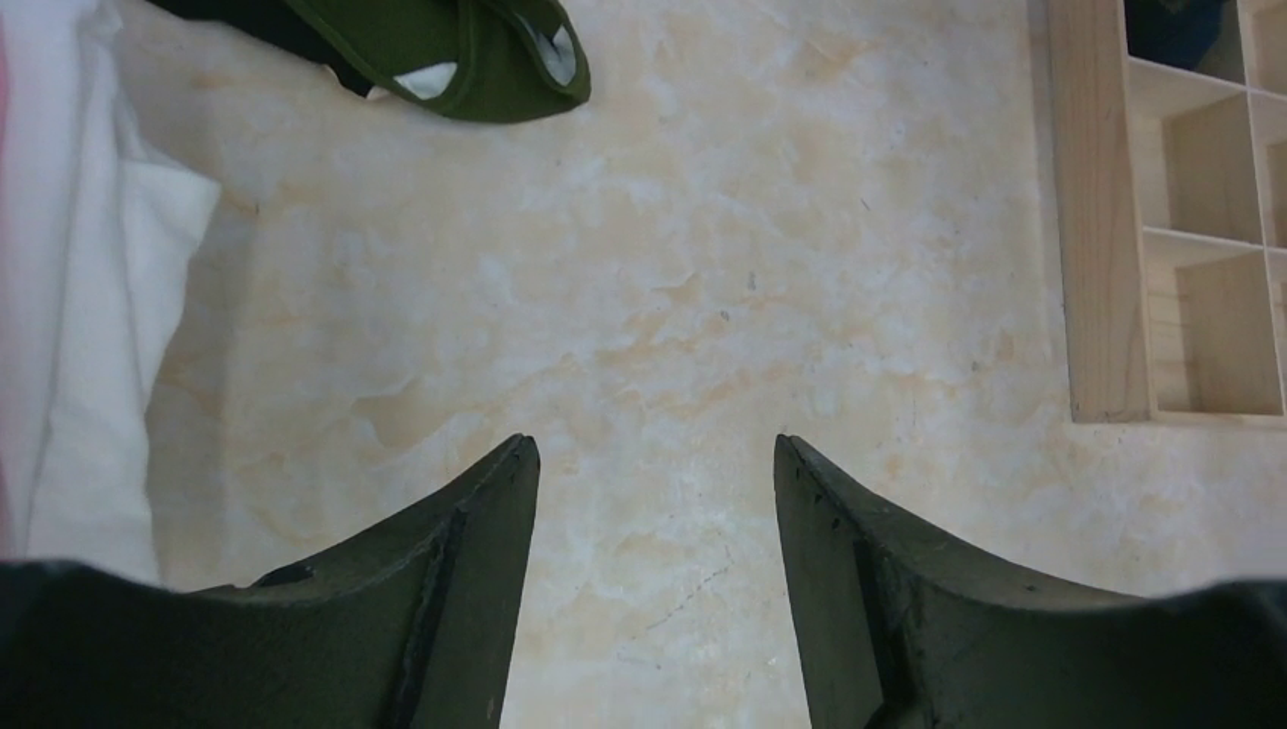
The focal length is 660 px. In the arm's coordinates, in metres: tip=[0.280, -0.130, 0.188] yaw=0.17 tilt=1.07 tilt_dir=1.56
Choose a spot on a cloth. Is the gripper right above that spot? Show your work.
Cloth: at (105, 208)
Spot straight below the gripper: (541, 465)
Gap right in the picture ≈ -0.139 m
Gap up in the picture ≈ 0.066 m
Picture right, in the arm's axes = (cos(yaw), sin(yaw)) = (cos(0.17), sin(0.17)) = (0.986, 0.169)
Picture up, in the arm's axes = (-sin(yaw), cos(yaw)) = (-0.169, 0.986)
Move = gap right × picture right + gap up × picture up = -0.139 × (0.986, 0.169) + 0.066 × (-0.169, 0.986) = (-0.148, 0.042) m
New position = tip + move = (0.280, -0.130) + (-0.148, 0.042) = (0.132, -0.088) m
Length of the move = √((-0.148)² + 0.042²) = 0.154 m
Lined up (within 0.02 m)? 0.154 ≥ 0.02, so no
